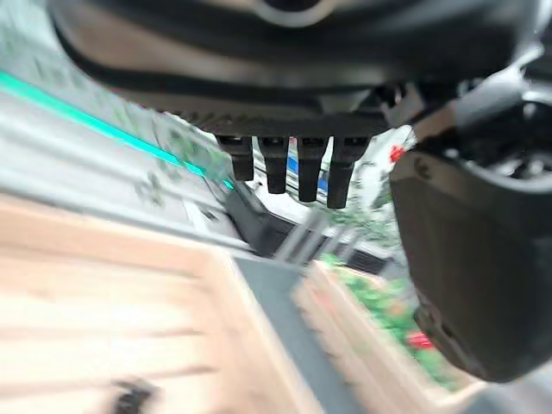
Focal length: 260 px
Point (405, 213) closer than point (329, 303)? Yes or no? Yes
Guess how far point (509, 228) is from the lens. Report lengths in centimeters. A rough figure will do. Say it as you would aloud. Five centimetres
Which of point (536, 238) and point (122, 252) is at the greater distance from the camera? Point (122, 252)
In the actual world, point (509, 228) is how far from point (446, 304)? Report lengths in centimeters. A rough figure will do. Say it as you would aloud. Three centimetres
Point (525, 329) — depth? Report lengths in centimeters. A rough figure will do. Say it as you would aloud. Six centimetres
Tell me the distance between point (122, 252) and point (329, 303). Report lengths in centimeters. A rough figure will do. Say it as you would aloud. Forty-five centimetres
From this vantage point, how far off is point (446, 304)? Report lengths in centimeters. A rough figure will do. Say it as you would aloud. Eight centimetres
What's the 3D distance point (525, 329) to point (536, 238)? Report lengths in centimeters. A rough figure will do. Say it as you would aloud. Three centimetres
